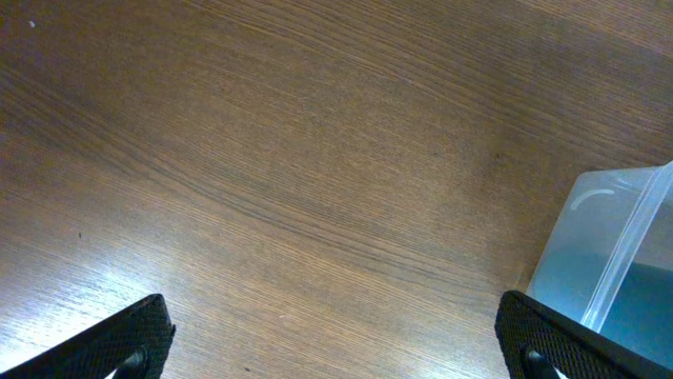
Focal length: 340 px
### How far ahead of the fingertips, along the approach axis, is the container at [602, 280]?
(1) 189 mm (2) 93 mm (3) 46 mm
(2) 93 mm

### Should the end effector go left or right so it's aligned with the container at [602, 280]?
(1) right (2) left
(1) right

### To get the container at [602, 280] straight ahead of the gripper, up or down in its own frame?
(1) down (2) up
(1) down

